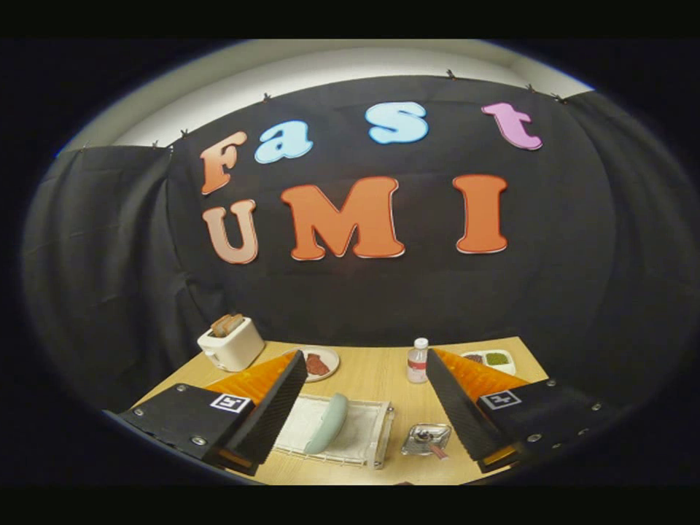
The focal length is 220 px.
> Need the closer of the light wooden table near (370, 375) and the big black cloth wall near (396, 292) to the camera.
The light wooden table.
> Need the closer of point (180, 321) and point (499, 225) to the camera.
Point (499, 225).
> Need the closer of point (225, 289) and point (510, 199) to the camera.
Point (510, 199).
